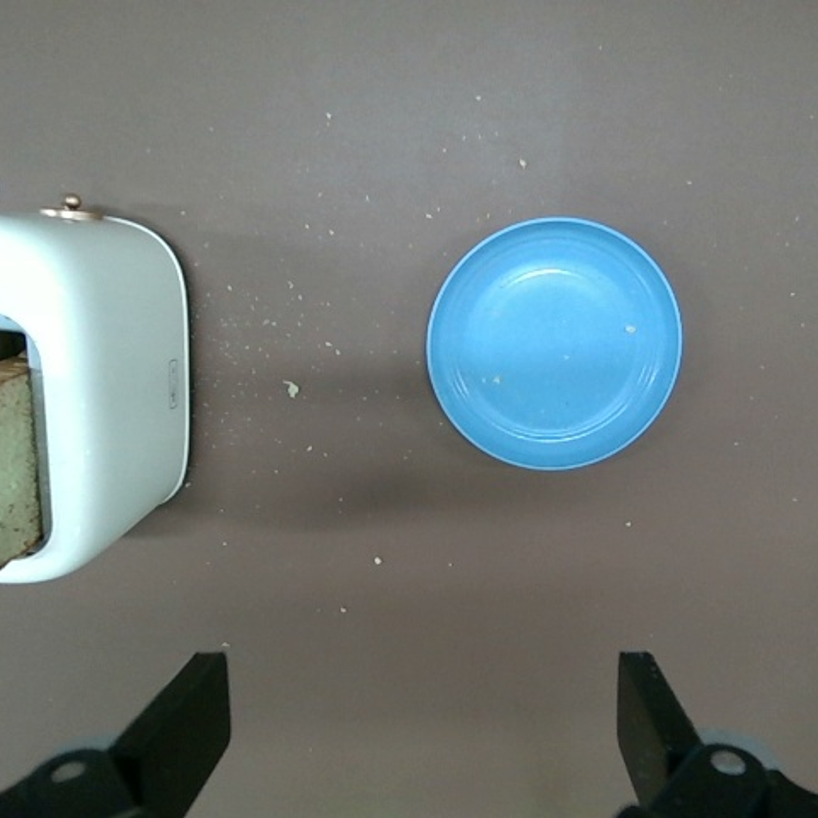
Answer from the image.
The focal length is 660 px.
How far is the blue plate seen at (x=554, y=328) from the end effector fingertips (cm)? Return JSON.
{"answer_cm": 39}
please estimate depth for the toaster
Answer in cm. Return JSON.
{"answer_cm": 37}
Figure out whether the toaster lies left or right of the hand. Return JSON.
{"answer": "left"}
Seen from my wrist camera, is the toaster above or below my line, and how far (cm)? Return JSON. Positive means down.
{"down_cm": -12}
